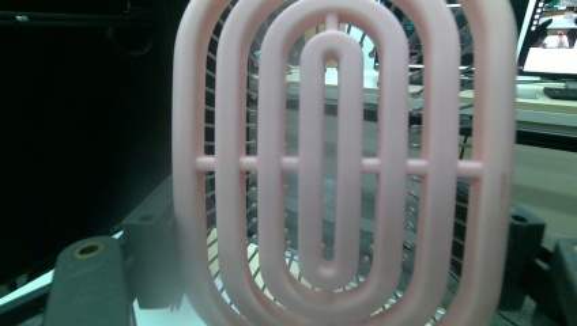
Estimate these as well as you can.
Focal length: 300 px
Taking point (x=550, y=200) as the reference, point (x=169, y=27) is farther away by 0.5 feet.
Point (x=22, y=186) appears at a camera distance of 3.4 feet.
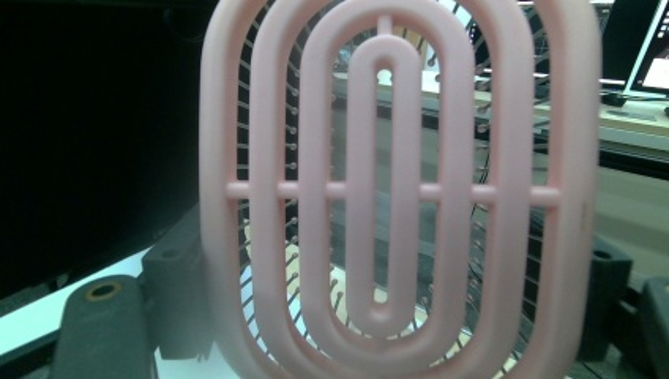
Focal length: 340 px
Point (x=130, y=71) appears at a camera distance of 3.9 feet.
